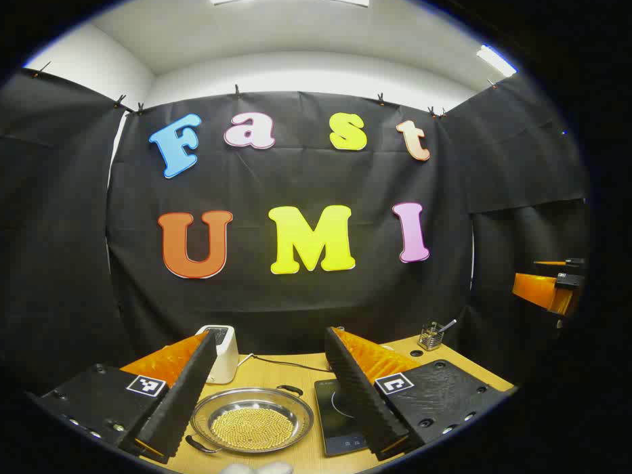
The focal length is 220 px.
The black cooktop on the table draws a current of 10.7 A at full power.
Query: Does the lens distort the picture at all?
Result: Yes, it has a strong fisheye look, with curved lines and dark corners.
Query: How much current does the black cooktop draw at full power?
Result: It draws 10.7 A at full power.
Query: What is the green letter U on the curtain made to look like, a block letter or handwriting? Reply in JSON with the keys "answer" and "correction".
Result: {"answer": "block letter", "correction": "The letter U is orange-red, not green."}
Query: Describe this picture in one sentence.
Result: A wide-angle view past two gripper fingers shows a wooden table with a metal pan of small golden pieces and a black cooktop, in front of a black curtain decorated with colourful letters.
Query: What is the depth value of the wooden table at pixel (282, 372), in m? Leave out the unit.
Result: 0.579
